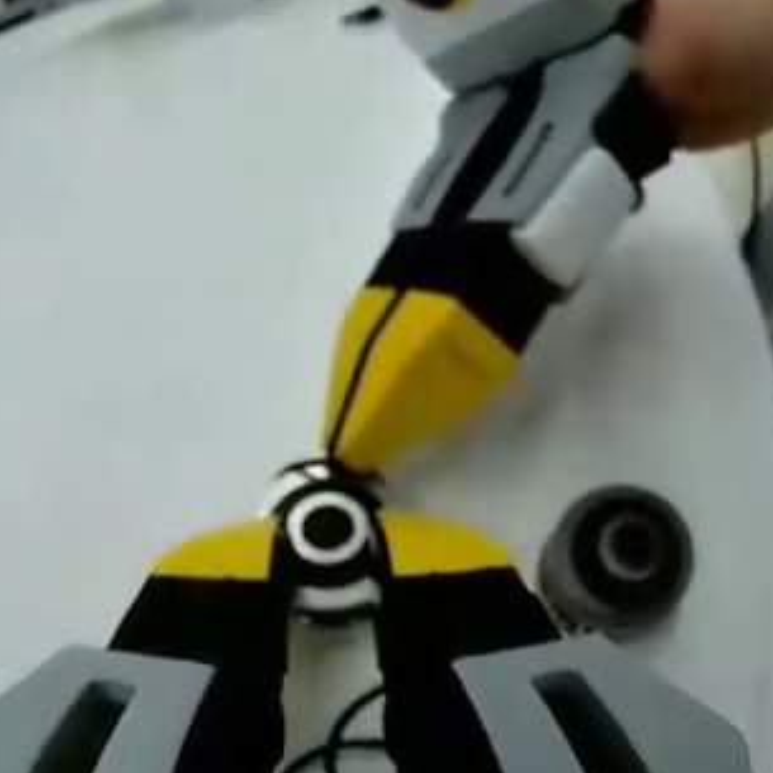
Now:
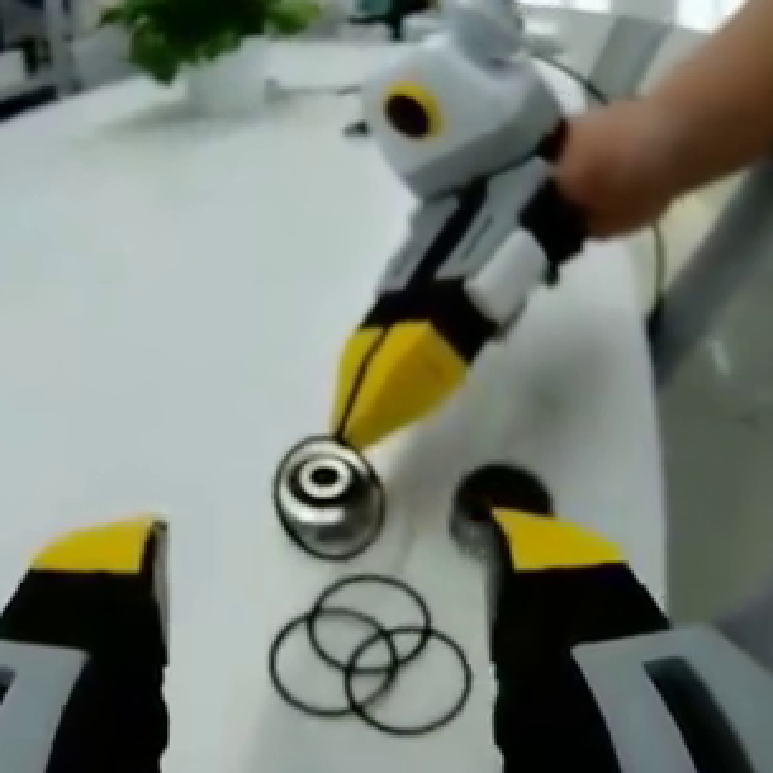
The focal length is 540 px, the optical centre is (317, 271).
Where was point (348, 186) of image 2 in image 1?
[359, 83]
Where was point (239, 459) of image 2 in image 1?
[213, 485]
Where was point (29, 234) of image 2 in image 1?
out of view
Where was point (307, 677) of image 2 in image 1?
out of view
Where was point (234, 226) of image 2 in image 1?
[212, 133]
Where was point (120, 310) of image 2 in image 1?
[61, 253]
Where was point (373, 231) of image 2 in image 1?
[390, 132]
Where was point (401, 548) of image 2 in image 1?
hidden
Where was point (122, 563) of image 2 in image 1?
on the gripper
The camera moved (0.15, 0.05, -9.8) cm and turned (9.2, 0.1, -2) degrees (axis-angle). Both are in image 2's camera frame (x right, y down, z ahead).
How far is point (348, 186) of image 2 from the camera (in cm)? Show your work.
Same point in image 1: (359, 83)
Lens distortion: too large to triangulate
Depth ≈ 54.4 cm
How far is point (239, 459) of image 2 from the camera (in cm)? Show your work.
Same point in image 1: (213, 485)
Lens distortion: too large to triangulate
Depth ≈ 24.0 cm
